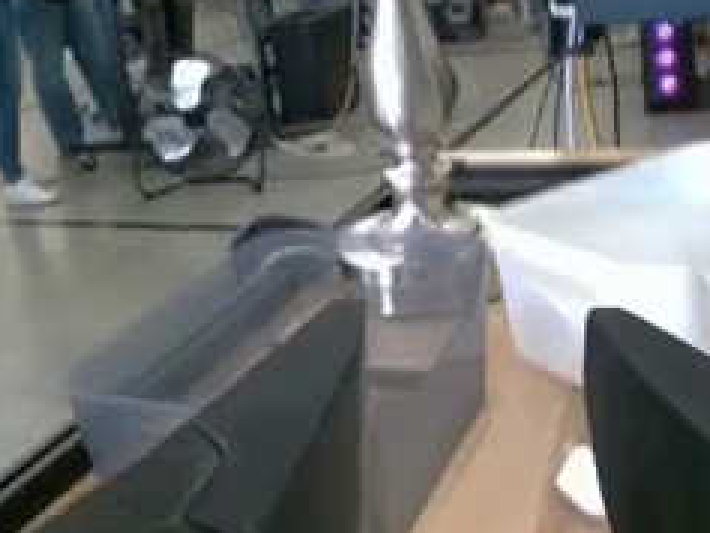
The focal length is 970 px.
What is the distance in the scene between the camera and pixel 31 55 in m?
3.275

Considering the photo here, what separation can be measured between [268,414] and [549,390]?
0.372m

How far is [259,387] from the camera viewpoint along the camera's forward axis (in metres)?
0.085

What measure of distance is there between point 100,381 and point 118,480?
0.365 metres

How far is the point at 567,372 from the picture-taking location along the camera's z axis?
445 millimetres

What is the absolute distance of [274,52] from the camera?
3308 millimetres

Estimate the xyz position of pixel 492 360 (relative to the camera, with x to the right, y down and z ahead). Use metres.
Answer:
(0.067, 0.044, 0.471)

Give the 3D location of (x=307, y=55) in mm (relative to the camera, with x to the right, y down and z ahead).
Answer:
(-165, -742, 3354)

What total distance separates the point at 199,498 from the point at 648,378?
42 millimetres

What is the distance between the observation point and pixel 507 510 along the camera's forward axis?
37.3 centimetres

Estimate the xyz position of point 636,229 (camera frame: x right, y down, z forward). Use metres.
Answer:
(0.163, -0.022, 0.556)

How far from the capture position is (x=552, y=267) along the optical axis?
454mm

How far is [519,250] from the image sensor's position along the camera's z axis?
47.2 centimetres

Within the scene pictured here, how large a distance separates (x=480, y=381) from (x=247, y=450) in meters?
0.382

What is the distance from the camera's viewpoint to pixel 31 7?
3.200 metres

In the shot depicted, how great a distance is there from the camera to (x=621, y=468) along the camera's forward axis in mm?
94
